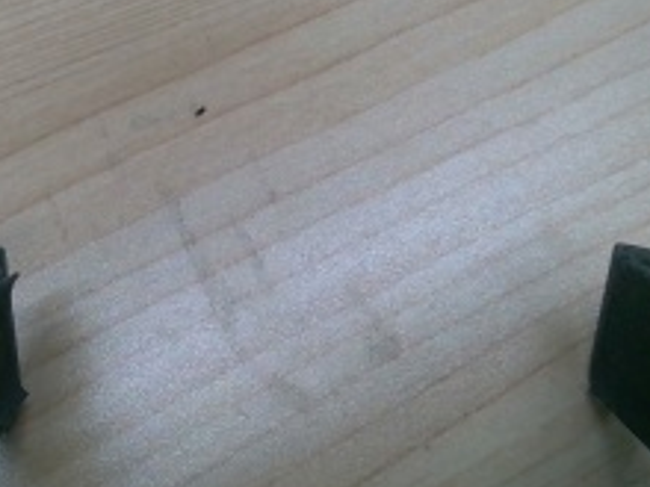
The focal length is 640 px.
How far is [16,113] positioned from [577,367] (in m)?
0.106

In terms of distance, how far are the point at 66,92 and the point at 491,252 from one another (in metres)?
0.082

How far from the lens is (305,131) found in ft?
0.383

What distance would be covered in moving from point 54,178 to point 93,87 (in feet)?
0.065

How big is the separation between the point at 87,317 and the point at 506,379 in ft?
0.223

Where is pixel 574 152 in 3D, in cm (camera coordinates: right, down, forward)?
(4.4, -1.6, 12.1)

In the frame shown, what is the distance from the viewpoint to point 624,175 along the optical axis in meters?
0.121

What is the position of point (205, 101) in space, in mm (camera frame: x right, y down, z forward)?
(-22, -26, 117)

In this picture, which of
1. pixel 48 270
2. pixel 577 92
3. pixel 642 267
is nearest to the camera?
pixel 642 267

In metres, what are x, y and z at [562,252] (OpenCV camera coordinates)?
(0.039, 0.001, 0.114)

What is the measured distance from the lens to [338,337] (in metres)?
0.105

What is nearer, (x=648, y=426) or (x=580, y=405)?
(x=648, y=426)

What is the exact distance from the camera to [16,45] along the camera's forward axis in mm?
117

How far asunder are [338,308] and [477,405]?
26 mm

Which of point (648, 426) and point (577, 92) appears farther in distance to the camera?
point (577, 92)

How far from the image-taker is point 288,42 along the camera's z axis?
12.3 cm

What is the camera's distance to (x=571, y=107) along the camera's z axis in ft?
0.408

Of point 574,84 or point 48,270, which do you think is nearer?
point 48,270

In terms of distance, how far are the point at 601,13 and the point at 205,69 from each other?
7.8 cm

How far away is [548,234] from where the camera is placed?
0.115 meters

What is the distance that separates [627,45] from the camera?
0.428ft

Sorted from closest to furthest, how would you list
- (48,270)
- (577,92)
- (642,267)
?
(642,267) < (48,270) < (577,92)

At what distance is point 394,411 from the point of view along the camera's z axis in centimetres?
10.2
